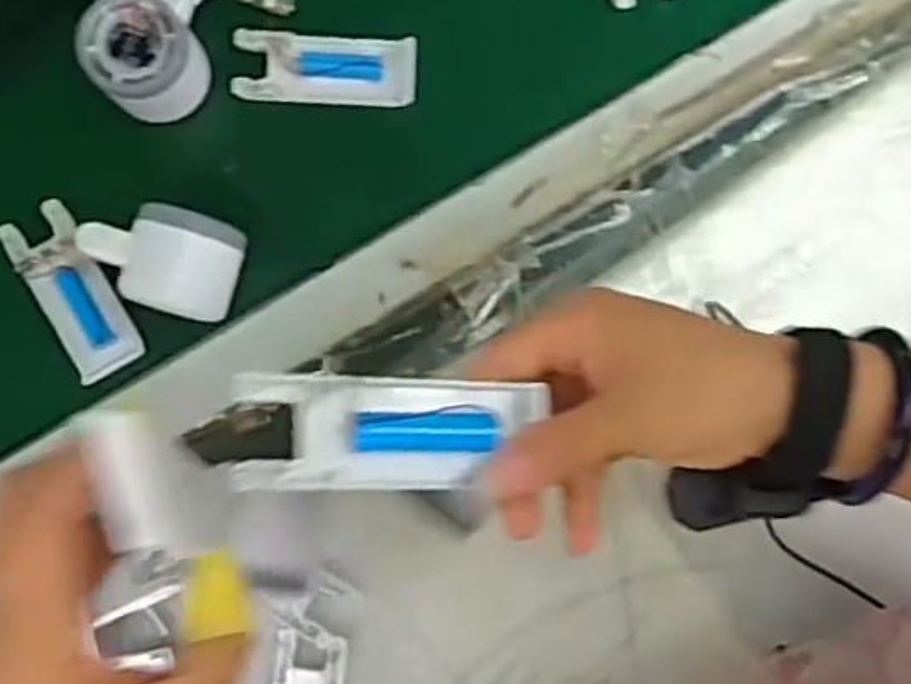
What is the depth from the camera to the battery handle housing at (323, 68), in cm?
58.5
